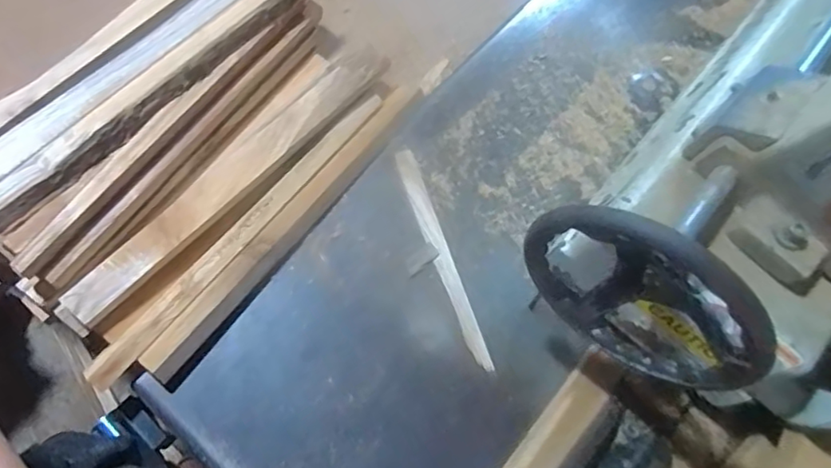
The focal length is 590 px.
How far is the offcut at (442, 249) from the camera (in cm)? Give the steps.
Edge pixels: (402, 149), (487, 371)
True span ≈ 28.4 cm
Span in the image = √((487 − 402)² + (371 − 149)²) = 238 px
Depth = focal length × true span ÷ span in the image = 590 × 28.4 ÷ 238 = 70.4 cm
